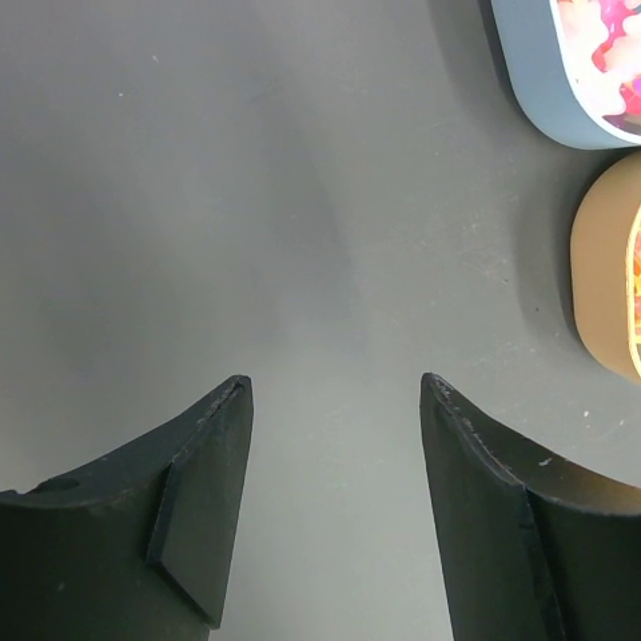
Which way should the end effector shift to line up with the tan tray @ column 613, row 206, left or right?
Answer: right
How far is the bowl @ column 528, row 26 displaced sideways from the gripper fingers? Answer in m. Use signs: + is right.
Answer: +0.064
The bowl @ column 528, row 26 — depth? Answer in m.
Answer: 0.172
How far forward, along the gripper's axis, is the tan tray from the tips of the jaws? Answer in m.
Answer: 0.077
